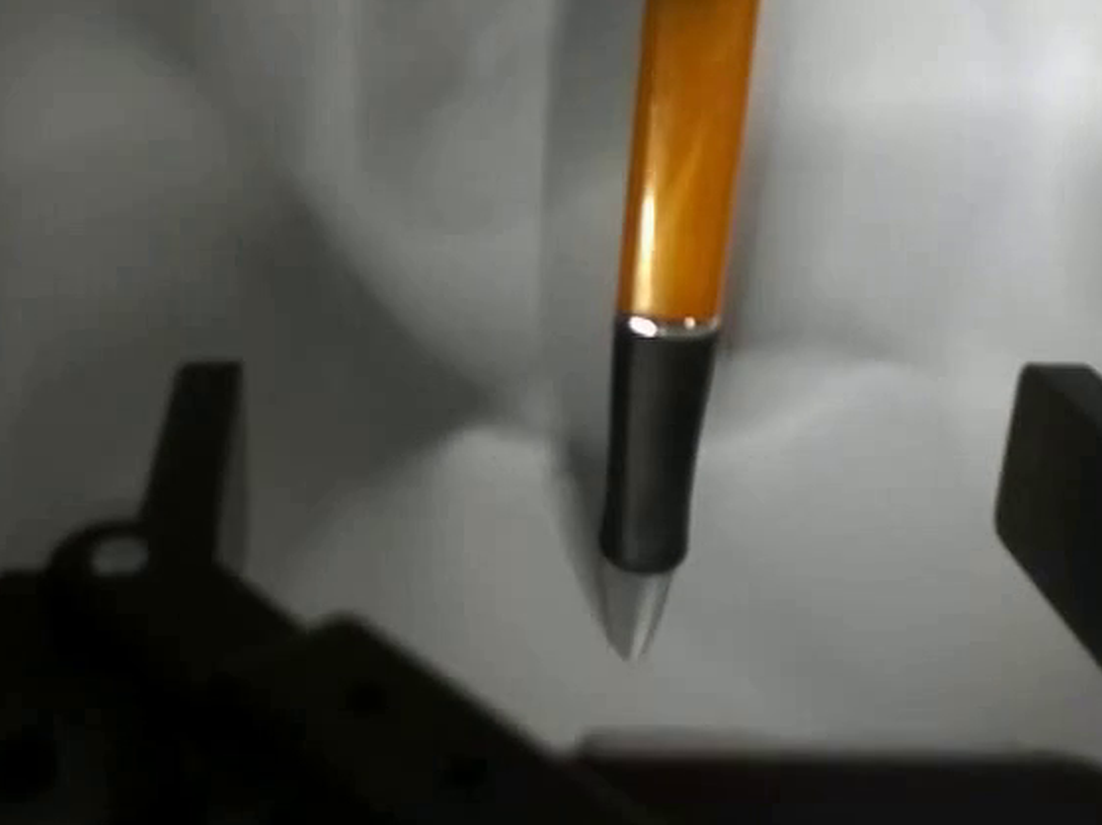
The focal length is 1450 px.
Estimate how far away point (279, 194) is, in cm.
17.2
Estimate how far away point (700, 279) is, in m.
0.17
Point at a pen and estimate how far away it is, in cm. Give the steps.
Position in the image: (702, 36)
Edge pixels: (636, 92), (747, 104)
Apparent span = √((747 − 636)² + (104 − 92)²) = 112 px
True span ≈ 1.2 cm
Distance = focal length × true span ÷ apparent span = 1450 × 1.2 ÷ 112 = 15.5 cm
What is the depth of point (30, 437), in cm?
14.6
